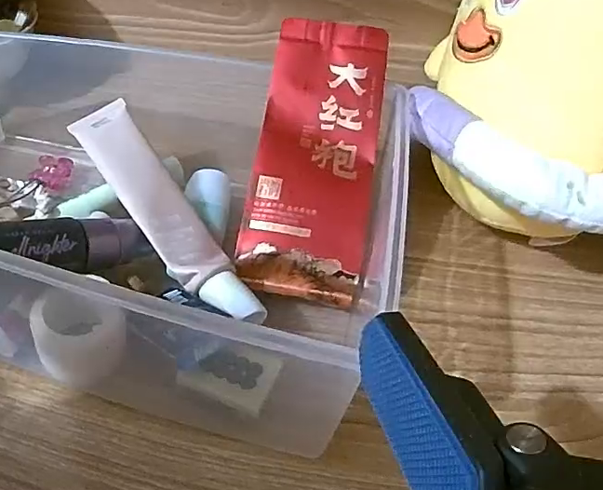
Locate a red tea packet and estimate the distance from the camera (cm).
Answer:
[317,161], 25.8 cm

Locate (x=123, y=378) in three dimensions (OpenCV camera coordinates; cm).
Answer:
(-6.2, 4.9, 19.5)

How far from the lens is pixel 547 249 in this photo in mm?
307

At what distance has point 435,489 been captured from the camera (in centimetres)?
8.6

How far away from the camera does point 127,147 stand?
0.883 feet

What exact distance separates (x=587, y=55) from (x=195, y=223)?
191mm

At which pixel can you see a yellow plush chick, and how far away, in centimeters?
(564, 105), 22.6 centimeters

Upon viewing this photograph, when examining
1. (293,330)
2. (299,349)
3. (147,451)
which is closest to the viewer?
(299,349)

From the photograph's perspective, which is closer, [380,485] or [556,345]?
[380,485]

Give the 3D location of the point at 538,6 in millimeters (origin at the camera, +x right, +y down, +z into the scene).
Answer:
(110, -99, 225)

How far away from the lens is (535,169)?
0.735 ft

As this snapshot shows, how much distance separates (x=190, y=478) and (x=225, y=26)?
0.303m

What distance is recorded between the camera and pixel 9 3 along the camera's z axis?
1.138 feet

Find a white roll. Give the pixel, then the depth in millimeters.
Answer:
[80,333], 179 millimeters

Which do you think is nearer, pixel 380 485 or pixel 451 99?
pixel 380 485

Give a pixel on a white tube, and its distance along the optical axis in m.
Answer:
[154,198], 0.256 m

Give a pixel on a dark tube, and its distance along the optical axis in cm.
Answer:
[66,245], 21.5 cm

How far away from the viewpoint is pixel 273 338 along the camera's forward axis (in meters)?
0.157

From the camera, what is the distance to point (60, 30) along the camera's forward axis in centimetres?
39.0

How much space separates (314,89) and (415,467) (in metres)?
0.202

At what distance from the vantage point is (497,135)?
23.5 centimetres

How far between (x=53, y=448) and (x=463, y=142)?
0.206 meters
